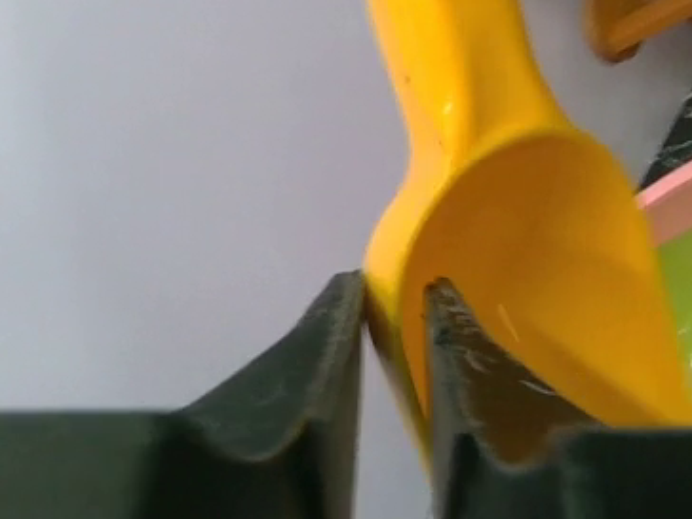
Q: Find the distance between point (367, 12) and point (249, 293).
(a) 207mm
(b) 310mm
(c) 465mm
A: a
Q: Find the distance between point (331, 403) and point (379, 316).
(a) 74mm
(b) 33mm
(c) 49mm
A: c
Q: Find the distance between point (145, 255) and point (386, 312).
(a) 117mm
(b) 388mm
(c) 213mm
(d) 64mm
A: b
